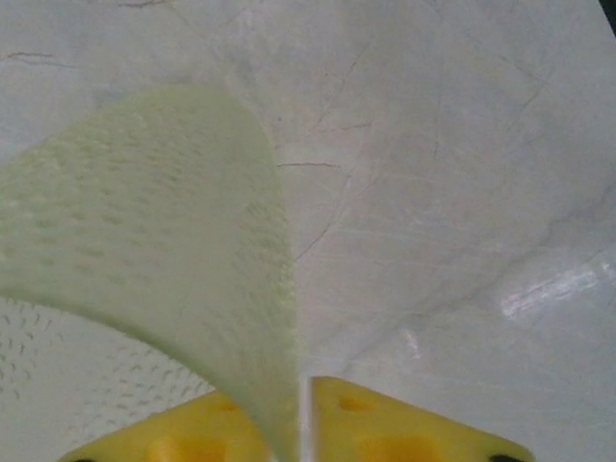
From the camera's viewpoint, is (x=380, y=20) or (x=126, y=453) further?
(x=380, y=20)

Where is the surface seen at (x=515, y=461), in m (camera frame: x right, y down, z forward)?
(0.025, 0.028, 0.064)

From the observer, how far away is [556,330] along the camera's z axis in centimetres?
18.6

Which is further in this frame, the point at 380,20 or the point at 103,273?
the point at 380,20

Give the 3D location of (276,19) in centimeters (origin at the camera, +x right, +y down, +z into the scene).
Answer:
(-0.9, -6.4, 15.2)

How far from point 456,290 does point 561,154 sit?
2.24 inches

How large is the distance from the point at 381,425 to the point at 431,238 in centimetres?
11.1

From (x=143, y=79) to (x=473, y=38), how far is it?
0.10 m

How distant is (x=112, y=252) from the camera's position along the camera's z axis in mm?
69

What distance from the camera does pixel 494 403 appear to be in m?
0.20

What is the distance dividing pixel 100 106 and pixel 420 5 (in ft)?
0.35

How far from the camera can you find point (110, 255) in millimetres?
68

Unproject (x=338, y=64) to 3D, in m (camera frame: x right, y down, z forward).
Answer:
(0.009, -0.051, 0.155)

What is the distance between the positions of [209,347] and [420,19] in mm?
118

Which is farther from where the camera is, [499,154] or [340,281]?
[340,281]

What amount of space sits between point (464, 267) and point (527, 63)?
6.9cm

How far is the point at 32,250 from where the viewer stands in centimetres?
6.4

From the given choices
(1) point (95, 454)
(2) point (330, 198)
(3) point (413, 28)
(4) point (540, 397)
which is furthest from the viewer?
(4) point (540, 397)

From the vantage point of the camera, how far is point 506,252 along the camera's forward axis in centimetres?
17.6

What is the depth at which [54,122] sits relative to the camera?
6.91 inches

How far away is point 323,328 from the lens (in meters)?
0.20

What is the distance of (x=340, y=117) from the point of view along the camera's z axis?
0.16 meters

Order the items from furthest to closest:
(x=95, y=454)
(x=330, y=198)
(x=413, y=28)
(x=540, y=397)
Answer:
1. (x=540, y=397)
2. (x=330, y=198)
3. (x=413, y=28)
4. (x=95, y=454)
